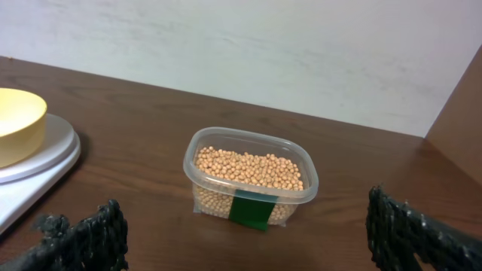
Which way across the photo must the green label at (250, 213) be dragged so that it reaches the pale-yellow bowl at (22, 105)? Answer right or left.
left
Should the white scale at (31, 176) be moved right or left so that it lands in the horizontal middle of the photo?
right
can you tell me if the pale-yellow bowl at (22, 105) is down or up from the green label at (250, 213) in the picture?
up
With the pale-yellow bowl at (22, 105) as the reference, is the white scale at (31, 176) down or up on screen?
down
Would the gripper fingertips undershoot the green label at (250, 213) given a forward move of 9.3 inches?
no
